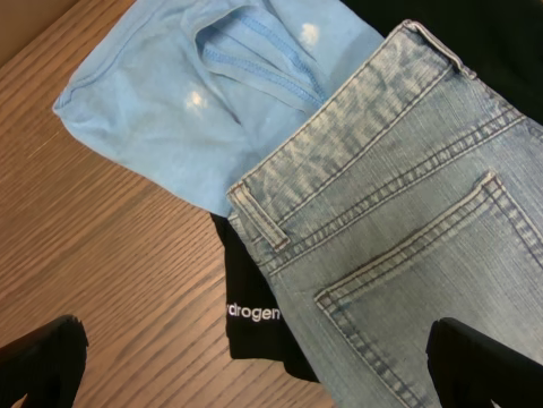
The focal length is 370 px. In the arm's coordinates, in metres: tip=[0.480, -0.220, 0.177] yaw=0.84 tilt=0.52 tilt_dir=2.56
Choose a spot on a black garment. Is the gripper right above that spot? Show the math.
Black garment: pixel (260, 336)
Going straight down, the gripper lands at: (275, 275)
Gap right in the picture ≈ -0.012 m
Gap up in the picture ≈ -0.044 m
Picture right, in the arm's axes = (cos(yaw), sin(yaw)) = (cos(0.84), sin(0.84)) = (0.667, 0.745)
Picture up, in the arm's axes = (-sin(yaw), cos(yaw)) = (-0.745, 0.667)
Move = gap right × picture right + gap up × picture up = -0.012 × (0.667, 0.745) + (-0.044) × (-0.745, 0.667) = (0.025, -0.038) m
Target = tip + move = (0.480, -0.220) + (0.025, -0.038) = (0.505, -0.258) m
Distance to move = √(0.025² + (-0.038)²) = 0.045 m
Lined up (within 0.02 m)? 0.045 ≥ 0.02, so no
